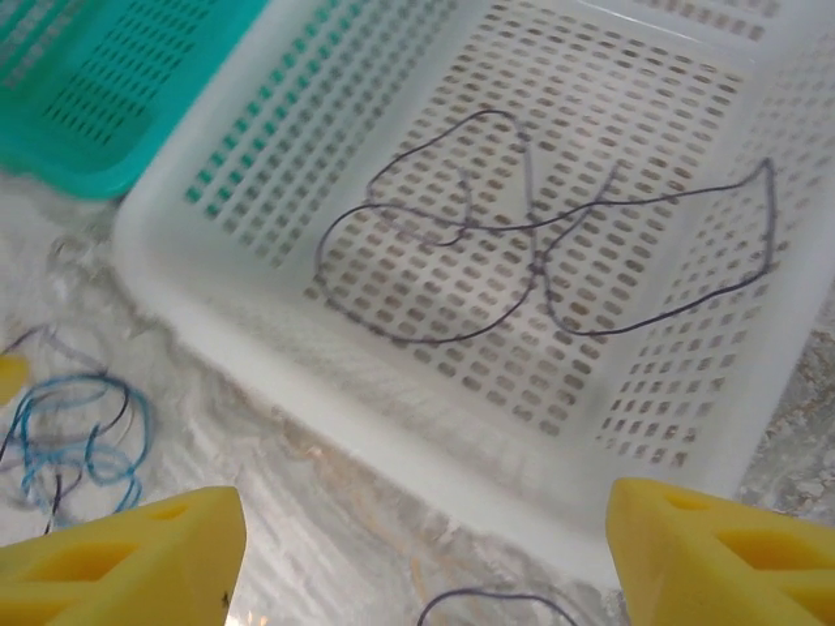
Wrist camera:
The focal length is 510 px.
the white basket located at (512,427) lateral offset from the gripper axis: Right 0.049 m.
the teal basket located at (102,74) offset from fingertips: Left 0.240 m, up 0.073 m, forward 0.355 m.
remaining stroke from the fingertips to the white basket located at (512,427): 0.152 m.
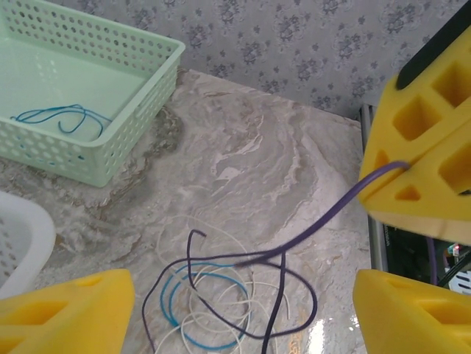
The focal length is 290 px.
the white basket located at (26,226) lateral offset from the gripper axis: Left 0.149 m.
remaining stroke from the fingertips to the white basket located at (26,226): 0.092 m.
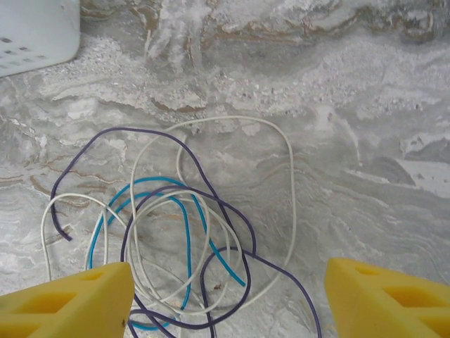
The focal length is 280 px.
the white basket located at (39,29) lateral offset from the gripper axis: Left 0.113 m.
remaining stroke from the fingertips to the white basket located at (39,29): 0.115 m.
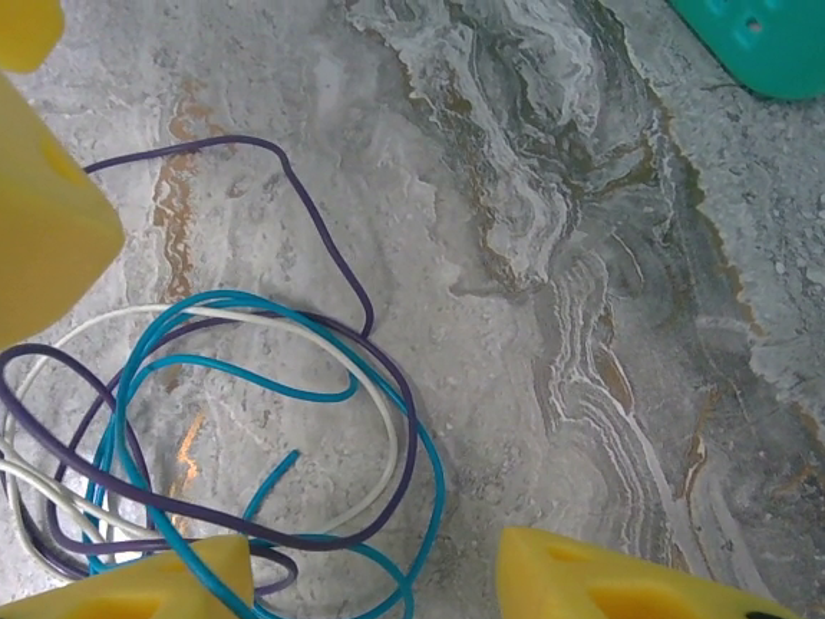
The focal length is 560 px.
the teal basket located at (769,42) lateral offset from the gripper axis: Right 0.089 m.
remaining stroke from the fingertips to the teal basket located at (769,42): 0.072 m.
